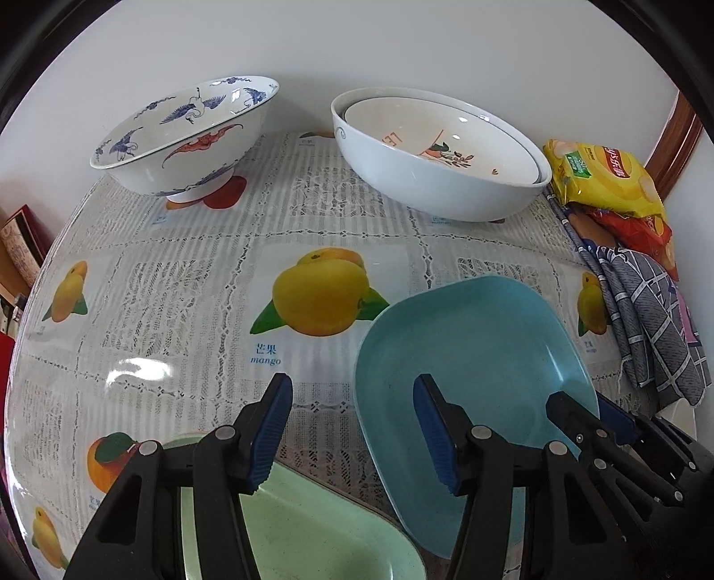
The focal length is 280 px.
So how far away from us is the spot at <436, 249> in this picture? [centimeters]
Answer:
It's about 19.0cm away.
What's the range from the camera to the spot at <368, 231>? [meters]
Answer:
Approximately 0.196m.
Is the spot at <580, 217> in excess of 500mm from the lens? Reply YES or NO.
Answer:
NO
